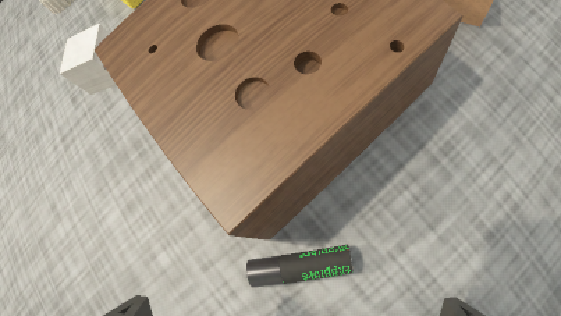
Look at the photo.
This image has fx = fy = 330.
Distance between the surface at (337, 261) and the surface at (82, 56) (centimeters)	19.7
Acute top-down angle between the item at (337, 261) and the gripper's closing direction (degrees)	9
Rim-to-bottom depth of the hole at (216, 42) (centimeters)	0.5
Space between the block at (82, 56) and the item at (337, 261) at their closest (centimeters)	15.3
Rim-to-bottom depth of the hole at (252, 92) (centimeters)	0.3
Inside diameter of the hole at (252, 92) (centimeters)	1.3
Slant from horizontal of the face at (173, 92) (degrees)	0
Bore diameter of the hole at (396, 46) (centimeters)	0.6
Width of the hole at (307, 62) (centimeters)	1.0
